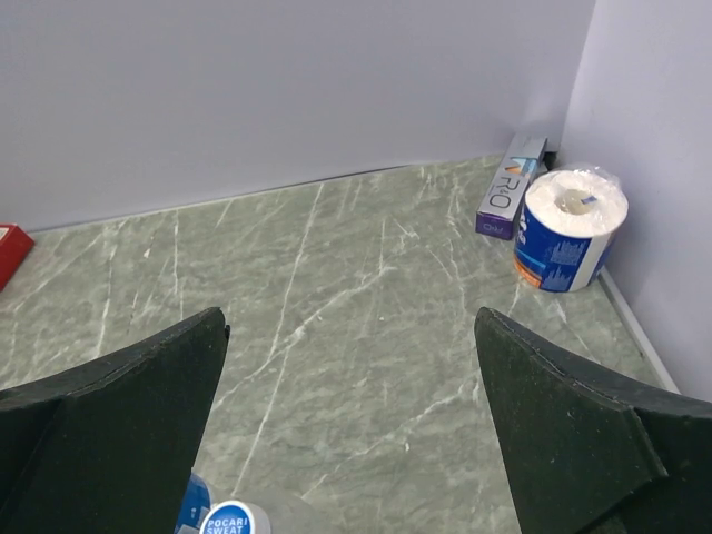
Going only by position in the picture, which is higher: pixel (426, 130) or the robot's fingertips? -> pixel (426, 130)
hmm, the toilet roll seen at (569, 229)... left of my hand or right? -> right
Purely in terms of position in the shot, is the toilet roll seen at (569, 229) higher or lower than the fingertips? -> higher
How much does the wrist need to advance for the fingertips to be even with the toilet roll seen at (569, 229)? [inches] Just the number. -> 9.3
